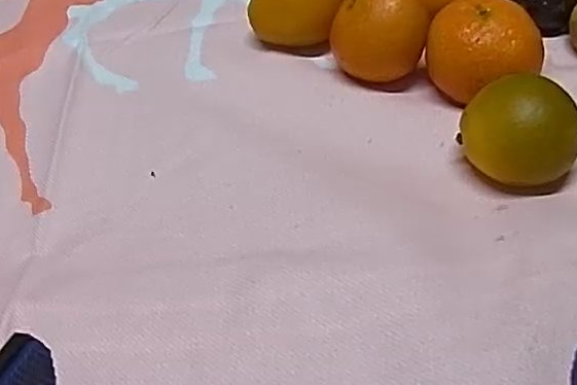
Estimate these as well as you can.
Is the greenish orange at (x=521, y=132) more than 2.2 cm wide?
yes
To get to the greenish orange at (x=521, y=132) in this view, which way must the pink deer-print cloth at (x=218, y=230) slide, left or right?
right
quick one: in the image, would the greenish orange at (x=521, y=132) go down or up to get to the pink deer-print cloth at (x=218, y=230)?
down
